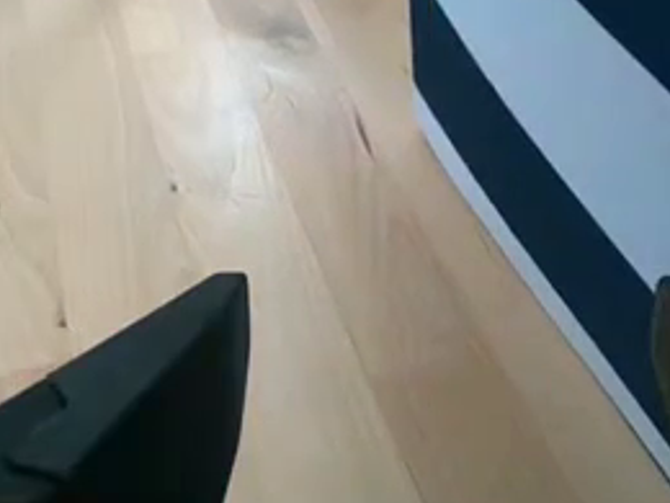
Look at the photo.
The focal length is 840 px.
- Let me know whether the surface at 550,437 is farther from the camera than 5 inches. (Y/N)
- Y
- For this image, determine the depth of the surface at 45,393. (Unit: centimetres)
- 7.2 centimetres
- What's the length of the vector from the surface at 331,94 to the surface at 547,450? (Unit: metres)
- 0.203 metres
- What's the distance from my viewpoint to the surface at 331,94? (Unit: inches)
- 15.9 inches
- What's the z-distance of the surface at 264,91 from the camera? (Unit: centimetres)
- 40.4 centimetres
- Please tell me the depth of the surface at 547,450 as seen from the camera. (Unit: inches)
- 10.9 inches
